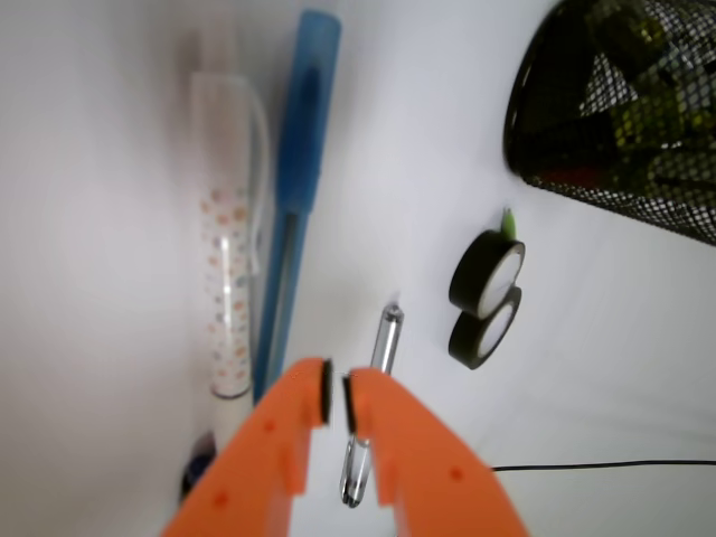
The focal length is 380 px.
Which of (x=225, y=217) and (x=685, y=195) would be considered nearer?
(x=225, y=217)

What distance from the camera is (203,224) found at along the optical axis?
0.08 m

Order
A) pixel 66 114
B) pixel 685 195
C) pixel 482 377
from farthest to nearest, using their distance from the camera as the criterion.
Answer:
pixel 482 377
pixel 685 195
pixel 66 114

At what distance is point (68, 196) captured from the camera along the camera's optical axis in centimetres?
6.5

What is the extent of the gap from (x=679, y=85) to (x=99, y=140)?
196mm

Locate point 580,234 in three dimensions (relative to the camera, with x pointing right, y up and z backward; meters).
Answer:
(0.212, 0.041, -0.387)

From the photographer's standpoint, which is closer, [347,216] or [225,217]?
[225,217]

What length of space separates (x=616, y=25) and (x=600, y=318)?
47.1cm

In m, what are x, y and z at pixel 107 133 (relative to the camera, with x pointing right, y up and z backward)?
(-0.045, 0.024, -0.065)

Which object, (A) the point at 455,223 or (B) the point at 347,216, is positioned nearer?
(B) the point at 347,216

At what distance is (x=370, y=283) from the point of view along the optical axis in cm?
14.8

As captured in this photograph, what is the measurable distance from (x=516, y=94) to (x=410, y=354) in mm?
135

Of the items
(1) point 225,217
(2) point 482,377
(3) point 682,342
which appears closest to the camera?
(1) point 225,217

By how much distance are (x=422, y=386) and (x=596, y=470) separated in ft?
1.78

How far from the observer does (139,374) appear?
0.294 feet

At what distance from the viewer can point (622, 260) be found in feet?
1.64

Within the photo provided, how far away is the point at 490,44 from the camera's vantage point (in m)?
0.14

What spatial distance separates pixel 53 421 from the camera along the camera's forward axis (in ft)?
0.26

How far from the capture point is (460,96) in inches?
5.36

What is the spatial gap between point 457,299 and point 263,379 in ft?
0.40

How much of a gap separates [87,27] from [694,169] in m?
0.20

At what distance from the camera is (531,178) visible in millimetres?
198

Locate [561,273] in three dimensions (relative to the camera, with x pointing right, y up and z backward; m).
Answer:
(0.200, 0.002, -0.401)
